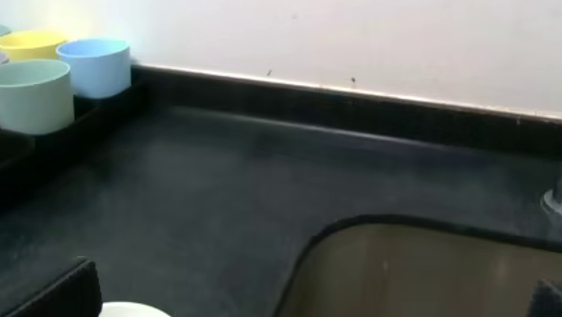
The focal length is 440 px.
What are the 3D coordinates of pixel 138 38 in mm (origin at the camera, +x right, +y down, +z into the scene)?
(-175, -149, 556)

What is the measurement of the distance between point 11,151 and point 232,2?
0.264 m

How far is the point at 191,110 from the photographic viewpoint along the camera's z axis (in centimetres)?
56.3

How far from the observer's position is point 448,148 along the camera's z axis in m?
0.473

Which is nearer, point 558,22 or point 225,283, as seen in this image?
point 225,283

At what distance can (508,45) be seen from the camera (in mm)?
425

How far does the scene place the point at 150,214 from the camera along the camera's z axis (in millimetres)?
387

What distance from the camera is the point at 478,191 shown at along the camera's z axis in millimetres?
406

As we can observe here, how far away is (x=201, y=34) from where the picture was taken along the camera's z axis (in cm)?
52.6

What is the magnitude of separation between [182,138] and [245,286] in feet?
0.766

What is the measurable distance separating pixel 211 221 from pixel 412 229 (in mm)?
167

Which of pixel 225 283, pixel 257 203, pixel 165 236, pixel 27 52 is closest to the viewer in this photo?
pixel 225 283

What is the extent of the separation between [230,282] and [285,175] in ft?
0.469

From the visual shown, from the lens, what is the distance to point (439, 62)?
17.88 inches

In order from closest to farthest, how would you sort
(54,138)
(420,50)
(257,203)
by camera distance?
(257,203) → (54,138) → (420,50)

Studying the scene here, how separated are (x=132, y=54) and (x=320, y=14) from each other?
0.253 meters

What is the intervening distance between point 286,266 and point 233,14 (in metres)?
0.303

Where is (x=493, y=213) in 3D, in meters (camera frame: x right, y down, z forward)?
(0.186, 0.048, 0.377)

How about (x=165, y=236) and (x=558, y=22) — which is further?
(x=558, y=22)

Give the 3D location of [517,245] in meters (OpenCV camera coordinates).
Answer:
(0.192, 0.071, 0.348)

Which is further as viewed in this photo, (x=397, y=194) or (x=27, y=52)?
(x=27, y=52)

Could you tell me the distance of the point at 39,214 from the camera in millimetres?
390

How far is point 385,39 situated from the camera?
46.1 cm
